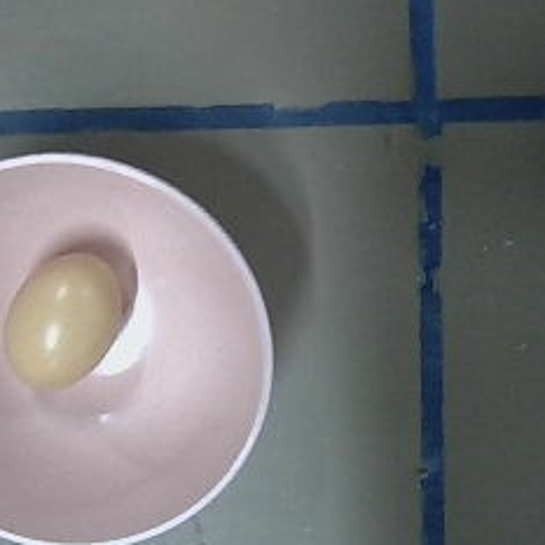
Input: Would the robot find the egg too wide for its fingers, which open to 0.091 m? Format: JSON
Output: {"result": false}
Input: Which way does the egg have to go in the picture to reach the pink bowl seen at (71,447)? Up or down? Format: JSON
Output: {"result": "down"}
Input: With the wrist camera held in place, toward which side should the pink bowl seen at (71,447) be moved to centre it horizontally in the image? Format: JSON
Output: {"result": "right"}
